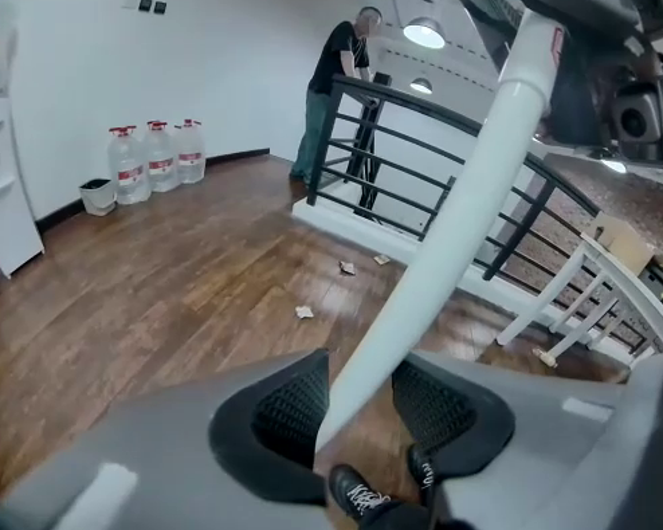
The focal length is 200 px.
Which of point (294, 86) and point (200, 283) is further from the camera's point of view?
point (294, 86)

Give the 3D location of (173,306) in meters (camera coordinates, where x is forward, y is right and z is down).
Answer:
(0.723, -0.642, 0.173)

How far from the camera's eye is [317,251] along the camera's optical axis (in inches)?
47.98

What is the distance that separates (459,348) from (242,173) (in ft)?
7.606

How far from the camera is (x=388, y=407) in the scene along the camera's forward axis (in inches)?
24.74

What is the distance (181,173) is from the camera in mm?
1425

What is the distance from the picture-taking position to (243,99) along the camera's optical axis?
5.724 feet

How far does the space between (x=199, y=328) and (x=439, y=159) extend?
6.547m

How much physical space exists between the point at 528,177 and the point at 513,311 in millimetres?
6323

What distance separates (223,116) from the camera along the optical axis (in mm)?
1671

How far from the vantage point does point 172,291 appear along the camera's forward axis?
76.8 cm

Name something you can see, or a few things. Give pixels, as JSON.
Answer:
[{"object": "white pole", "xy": [462, 211]}]

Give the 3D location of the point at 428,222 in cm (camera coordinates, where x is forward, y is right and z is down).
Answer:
(615.5, 322.9, -142.9)

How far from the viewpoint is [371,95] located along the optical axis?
92.6cm

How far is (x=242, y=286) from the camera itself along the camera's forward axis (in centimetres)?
89.4

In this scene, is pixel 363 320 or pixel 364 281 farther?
pixel 364 281

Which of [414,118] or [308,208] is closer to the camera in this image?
[308,208]

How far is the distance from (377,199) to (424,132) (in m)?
2.492
